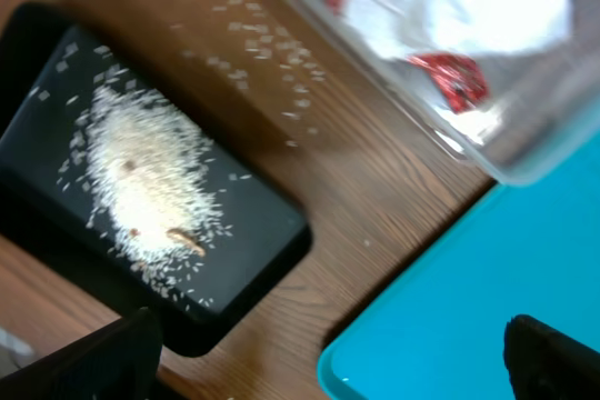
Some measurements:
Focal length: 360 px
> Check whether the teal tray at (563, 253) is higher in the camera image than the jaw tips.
Yes
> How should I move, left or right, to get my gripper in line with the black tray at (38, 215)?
left
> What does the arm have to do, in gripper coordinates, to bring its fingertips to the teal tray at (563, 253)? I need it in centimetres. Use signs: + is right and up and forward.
[21.9, -12.4, 21.5]
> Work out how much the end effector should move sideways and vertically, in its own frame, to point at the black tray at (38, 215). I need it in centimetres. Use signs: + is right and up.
[-27.6, -8.6]
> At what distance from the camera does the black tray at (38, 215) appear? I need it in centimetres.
33.2
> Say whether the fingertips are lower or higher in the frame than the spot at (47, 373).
Higher
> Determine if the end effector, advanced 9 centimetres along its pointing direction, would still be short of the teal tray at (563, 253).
Yes
